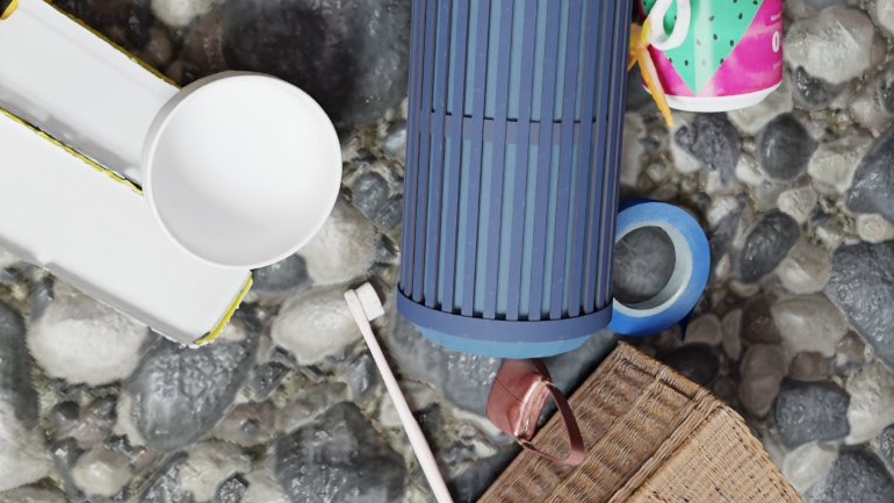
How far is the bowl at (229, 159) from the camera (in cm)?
57.9
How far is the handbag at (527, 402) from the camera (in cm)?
64.7
